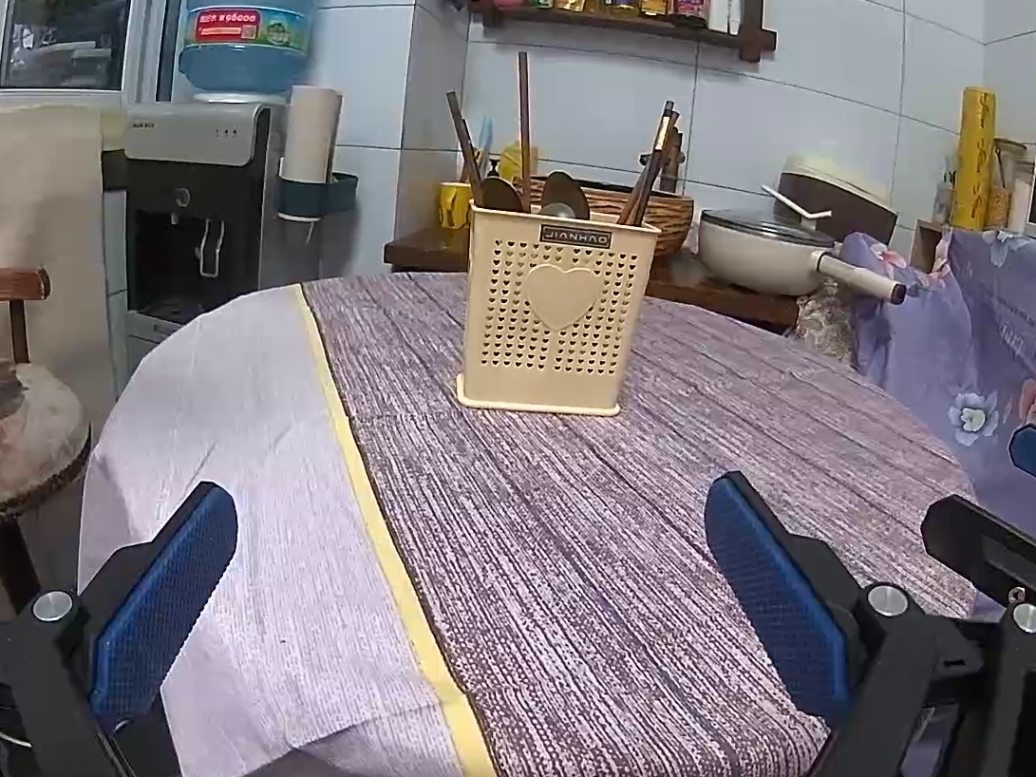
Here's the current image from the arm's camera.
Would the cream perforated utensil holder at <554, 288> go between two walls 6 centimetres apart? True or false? False.
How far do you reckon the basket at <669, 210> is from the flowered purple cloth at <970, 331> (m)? roughly 0.706 metres
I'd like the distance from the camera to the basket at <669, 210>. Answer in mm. Somewhere near 1028 millimetres.
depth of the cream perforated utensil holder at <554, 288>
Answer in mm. I'd say 419 millimetres.
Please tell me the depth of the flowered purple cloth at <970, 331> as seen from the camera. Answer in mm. 857 millimetres from the camera.
